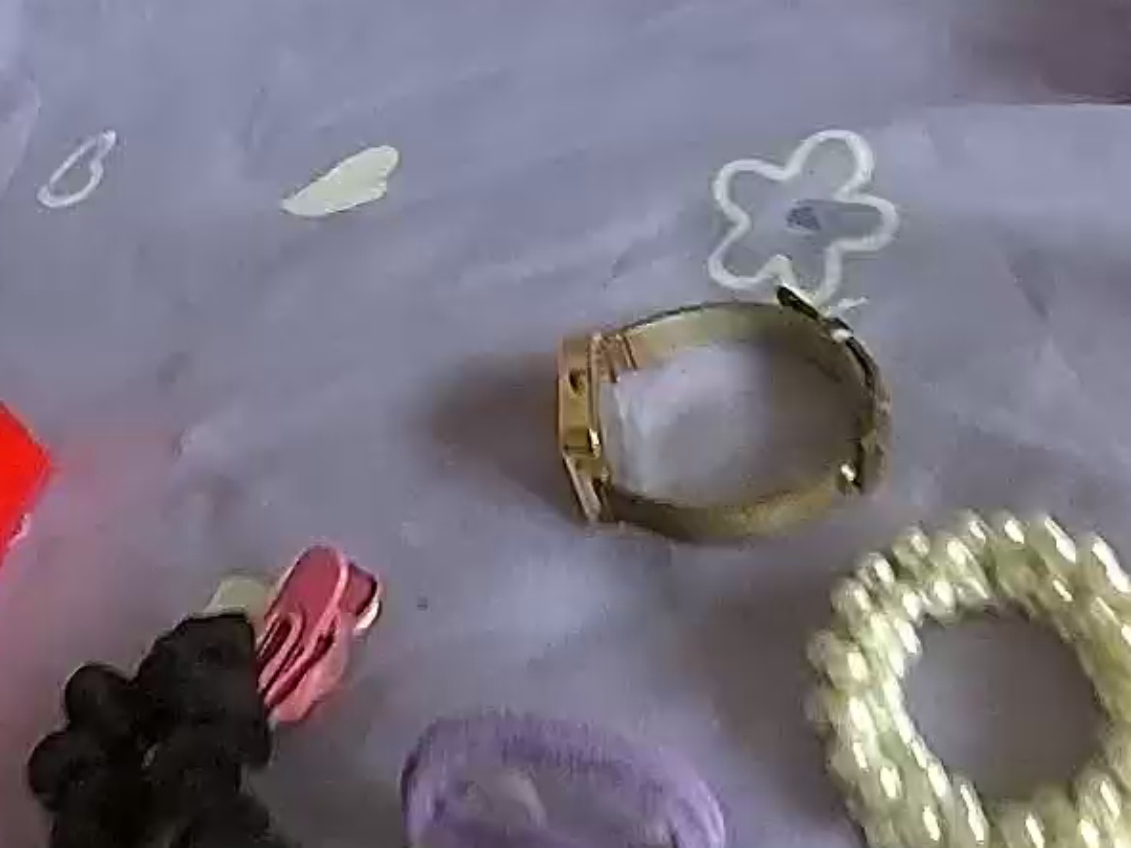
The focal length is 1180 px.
Operator: Let's figure out how wide the gold square-faced watch is. Reply in plain English.
Robot: The width across the gold square-faced watch works out to 5.9cm.
Operator: How far is the gold square-faced watch seen at (785, 320) from the pink clip seen at (316, 615)? Reply in plain English.
Robot: The real-world distance between the gold square-faced watch seen at (785, 320) and the pink clip seen at (316, 615) is approximately 10.6cm.
Operator: What is the distance between the camera and the pink clip? Reply in plain English.
Robot: The pink clip is at a depth of 21.6cm.
